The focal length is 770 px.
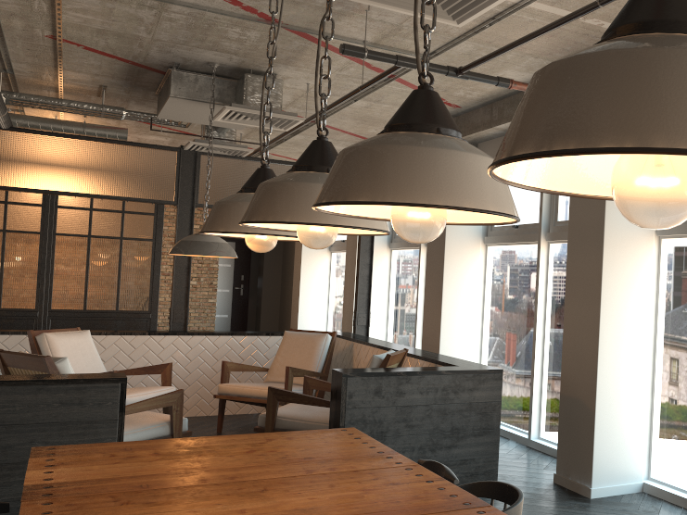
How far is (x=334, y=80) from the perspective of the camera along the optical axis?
6858 mm

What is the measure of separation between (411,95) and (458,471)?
443 cm

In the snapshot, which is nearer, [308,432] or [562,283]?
[308,432]

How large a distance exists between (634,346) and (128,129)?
7.30 metres

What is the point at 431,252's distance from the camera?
8.05m

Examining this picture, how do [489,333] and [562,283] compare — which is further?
[489,333]

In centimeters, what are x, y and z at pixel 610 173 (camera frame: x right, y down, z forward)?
(33, -11, 93)

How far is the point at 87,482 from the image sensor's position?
263cm

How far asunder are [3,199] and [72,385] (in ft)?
17.9

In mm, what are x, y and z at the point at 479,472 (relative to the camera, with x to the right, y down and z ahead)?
(944, 1534, 5428)

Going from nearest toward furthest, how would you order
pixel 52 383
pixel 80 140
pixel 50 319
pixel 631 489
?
1. pixel 52 383
2. pixel 631 489
3. pixel 80 140
4. pixel 50 319

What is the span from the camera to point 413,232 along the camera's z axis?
136 cm

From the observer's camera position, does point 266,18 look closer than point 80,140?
Yes

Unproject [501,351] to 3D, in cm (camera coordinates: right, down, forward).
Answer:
(151, 93, 750)

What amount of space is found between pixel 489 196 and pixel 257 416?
7.34m

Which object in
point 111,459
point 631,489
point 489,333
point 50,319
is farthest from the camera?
point 50,319

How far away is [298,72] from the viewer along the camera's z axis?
6749mm

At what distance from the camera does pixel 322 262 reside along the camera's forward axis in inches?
519

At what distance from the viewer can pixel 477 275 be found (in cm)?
784

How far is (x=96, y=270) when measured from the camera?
32.3 ft

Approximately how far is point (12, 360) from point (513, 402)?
3973 millimetres

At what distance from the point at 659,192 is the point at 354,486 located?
1.95m

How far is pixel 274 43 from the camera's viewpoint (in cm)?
269
